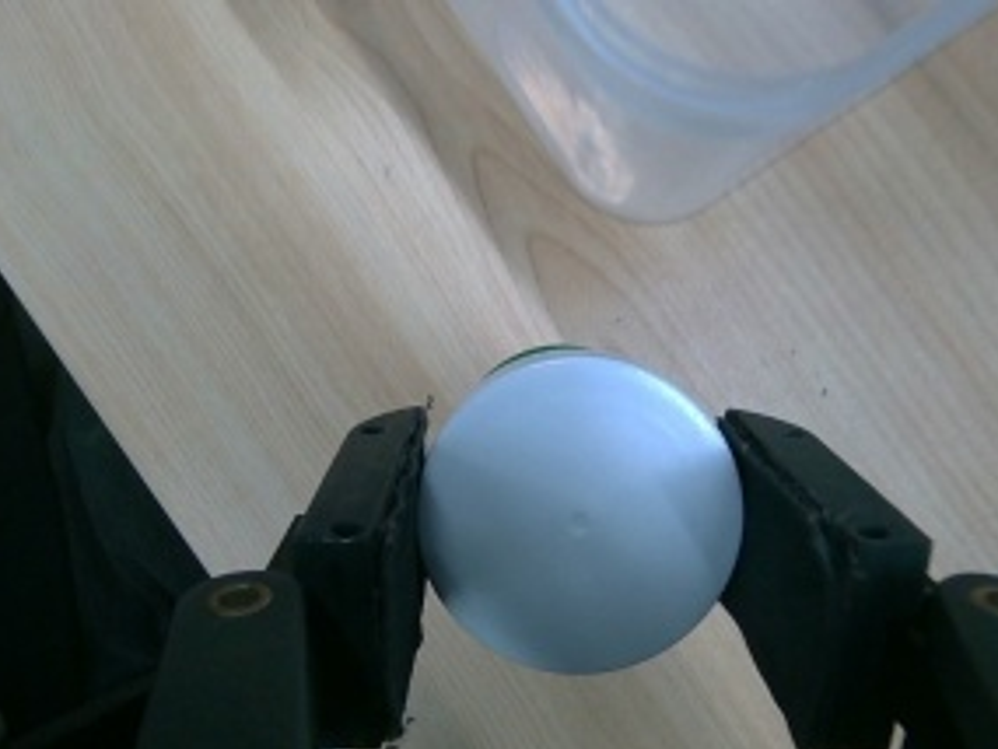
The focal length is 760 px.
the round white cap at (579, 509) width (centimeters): 4
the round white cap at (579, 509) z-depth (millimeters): 86
